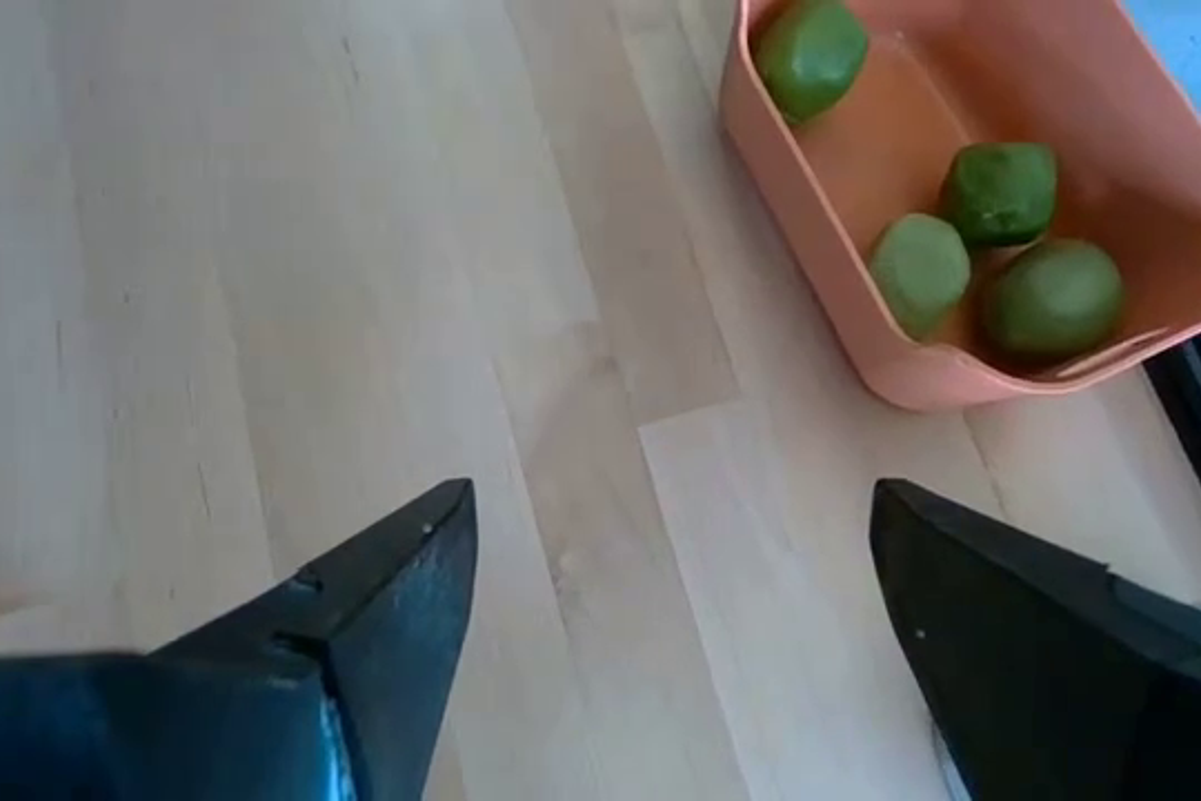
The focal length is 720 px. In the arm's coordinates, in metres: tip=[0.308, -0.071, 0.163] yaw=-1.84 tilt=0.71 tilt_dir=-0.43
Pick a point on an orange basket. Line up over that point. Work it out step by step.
Orange basket: at (988, 70)
Where the gripper would land: (572, 599)
Error right in the image: about 0.184 m
Error up in the image: about 0.232 m
Image right, in the arm's axes = (cos(yaw), sin(yaw)) = (cos(-1.84), sin(-1.84)) = (-0.266, -0.964)
Image up, in the arm's axes = (-sin(yaw), cos(yaw)) = (0.964, -0.266)
Move = error right * image right + error up * image up = 0.184 * (-0.266, -0.964) + 0.232 * (0.964, -0.266) = (0.175, -0.239) m
New position = tip + move = (0.308, -0.071) + (0.175, -0.239) = (0.483, -0.310) m
Distance to move = sqrt(0.175^2 + (-0.239)^2) = 0.296 m
Lined up already (within 0.02 m)? 0.296 >= 0.02, so no
